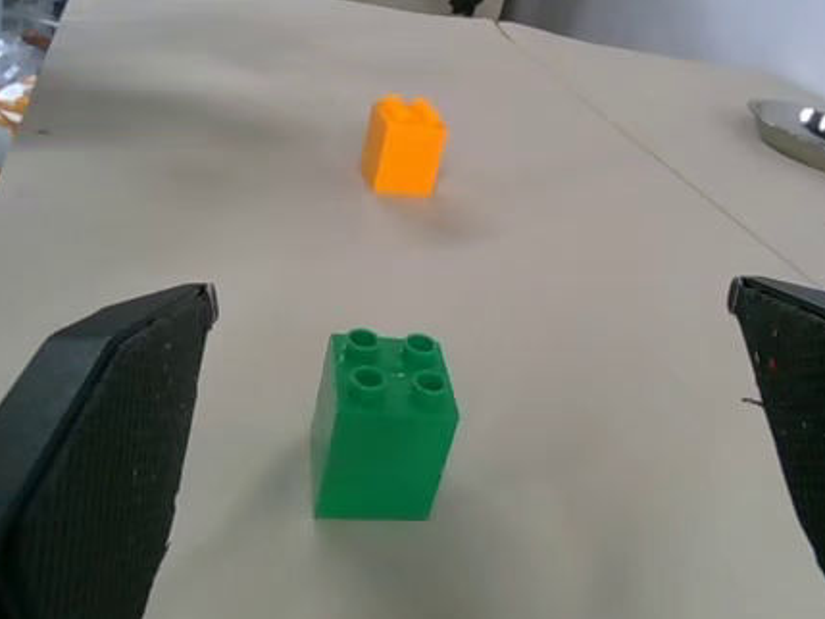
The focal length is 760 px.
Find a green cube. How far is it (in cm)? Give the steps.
Location: (387, 412)
Edge pixels: (382, 517), (386, 338)
Size in the image = sqrt((386 - 382)^2 + (517 - 338)^2) = 179 px
True size: about 4.7 cm
Depth = focal length * true size / size in the image = 760 * 4.7 / 179 = 20.0 cm
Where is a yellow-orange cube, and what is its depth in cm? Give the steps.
Location: (400, 162)
Edge pixels: (394, 192), (412, 102)
Size in the image = sqrt((412 - 394)^2 + (192 - 102)^2) = 92 px
True size: about 4.7 cm
Depth = focal length * true size / size in the image = 760 * 4.7 / 92 = 38.8 cm
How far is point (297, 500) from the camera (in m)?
0.201
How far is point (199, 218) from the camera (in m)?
0.317
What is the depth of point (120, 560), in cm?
7.2
